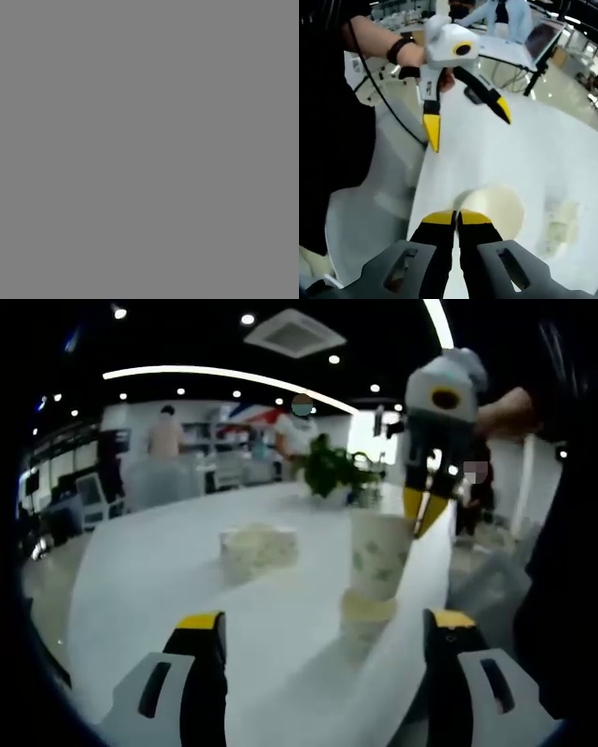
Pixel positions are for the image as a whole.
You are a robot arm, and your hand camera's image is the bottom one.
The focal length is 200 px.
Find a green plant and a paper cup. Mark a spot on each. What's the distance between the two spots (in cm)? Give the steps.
Green plant: pixel (332, 468), depth ≈ 79.3 cm
Paper cup: pixel (380, 553), depth ≈ 17.6 cm
Gap across the image ≈ 26.6 cm
Depth gap = 79.3 − 17.6 = 61.7 cm
Total distance = √(gap across the image² + depth gap²) = √(26.6² + 61.7²) = 67.2 cm
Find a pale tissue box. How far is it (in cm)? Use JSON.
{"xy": [259, 551], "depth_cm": 41.2}
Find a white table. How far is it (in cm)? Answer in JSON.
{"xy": [159, 579], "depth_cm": 32.5}
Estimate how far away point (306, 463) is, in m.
0.87
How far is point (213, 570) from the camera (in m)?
0.40
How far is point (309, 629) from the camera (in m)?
0.28
